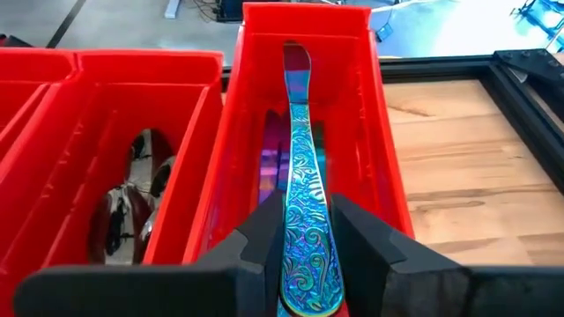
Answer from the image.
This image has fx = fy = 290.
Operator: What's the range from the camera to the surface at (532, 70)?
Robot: 30.8cm.
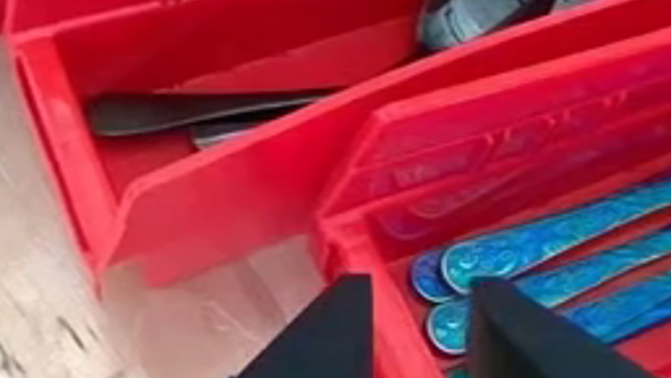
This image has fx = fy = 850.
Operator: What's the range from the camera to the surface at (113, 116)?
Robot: 32.3cm.
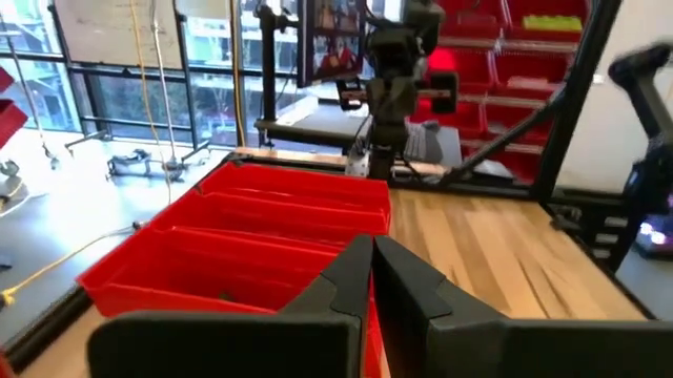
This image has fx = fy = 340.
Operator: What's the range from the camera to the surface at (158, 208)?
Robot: 274.8cm.
